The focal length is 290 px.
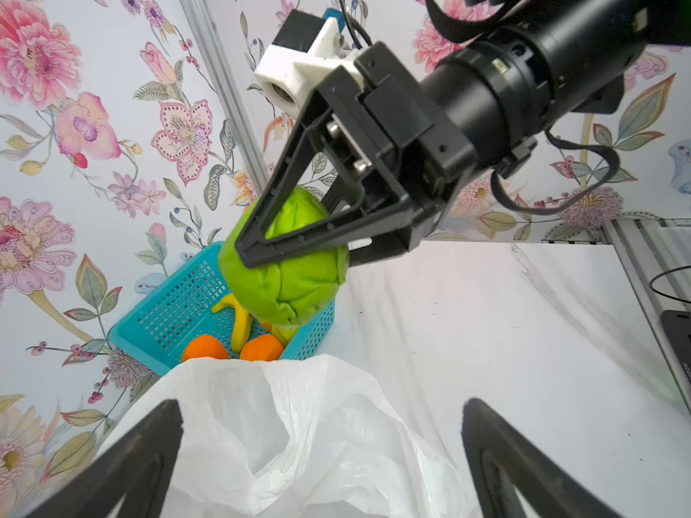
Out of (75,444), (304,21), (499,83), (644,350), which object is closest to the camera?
(499,83)

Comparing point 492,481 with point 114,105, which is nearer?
point 492,481

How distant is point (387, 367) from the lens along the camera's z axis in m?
0.44

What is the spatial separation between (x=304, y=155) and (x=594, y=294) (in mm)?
514

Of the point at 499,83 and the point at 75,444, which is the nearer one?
the point at 499,83

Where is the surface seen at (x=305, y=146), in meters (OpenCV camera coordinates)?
(-0.018, -0.046, 0.126)

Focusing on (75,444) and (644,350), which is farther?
(75,444)

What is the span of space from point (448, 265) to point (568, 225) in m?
0.25

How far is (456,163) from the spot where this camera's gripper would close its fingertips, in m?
0.10

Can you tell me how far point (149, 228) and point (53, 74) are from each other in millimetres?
253

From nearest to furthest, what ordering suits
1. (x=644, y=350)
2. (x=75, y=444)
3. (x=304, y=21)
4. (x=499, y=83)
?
(x=499, y=83) < (x=304, y=21) < (x=644, y=350) < (x=75, y=444)

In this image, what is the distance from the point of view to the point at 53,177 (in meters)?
0.40

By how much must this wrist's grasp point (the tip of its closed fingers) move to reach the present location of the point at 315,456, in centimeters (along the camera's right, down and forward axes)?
(-1.6, 9.7, 13.6)

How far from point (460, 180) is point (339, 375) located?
21.1cm

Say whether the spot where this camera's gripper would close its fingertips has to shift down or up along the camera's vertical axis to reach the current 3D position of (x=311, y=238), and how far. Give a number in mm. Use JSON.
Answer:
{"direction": "up", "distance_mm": 57}

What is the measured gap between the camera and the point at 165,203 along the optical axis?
0.56 meters

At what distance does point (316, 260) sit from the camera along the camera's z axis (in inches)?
5.51

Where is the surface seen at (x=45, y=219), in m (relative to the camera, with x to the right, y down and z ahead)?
(-0.446, -0.054, 0.393)

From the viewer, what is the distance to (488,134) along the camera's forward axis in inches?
5.41

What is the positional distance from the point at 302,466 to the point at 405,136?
233 mm

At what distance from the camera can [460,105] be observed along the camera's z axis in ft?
0.44

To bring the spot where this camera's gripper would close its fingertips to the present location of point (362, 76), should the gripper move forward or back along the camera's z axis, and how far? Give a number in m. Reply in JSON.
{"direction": "forward", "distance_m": 0.027}

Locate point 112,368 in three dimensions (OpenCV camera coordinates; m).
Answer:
(-0.414, 0.182, 0.486)

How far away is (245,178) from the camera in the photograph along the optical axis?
0.75m

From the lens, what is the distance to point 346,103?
0.380 ft

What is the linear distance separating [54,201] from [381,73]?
536mm

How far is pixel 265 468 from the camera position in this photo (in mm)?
227
